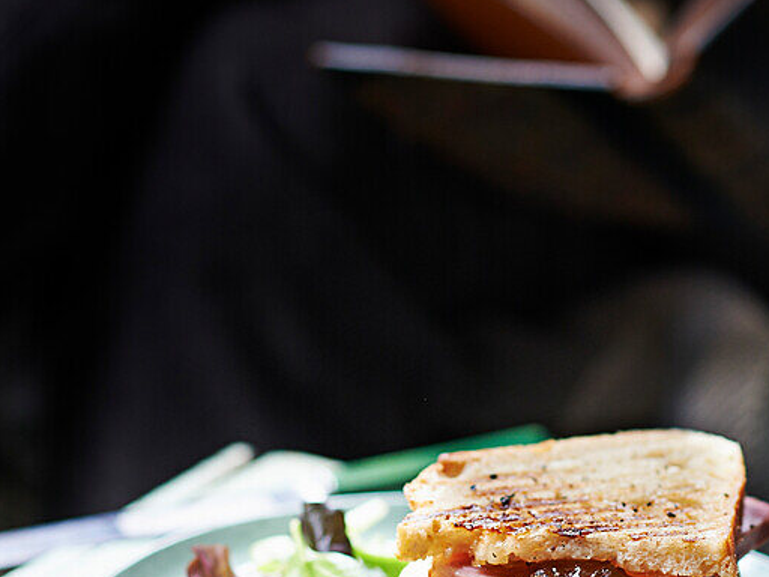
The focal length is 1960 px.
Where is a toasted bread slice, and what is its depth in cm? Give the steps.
Position in the image: (586, 502)
Opposite edges: (410, 505), (741, 499)
Span in the image = sqrt((741 - 410)^2 + (505 - 499)^2) = 331 px
Physical span ≈ 10.6 cm
Distance from the camera = focal length * physical span / span in the image = 1960 * 10.6 / 331 = 62.8 cm
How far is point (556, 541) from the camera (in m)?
0.585
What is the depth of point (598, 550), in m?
0.582
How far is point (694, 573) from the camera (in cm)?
58.0
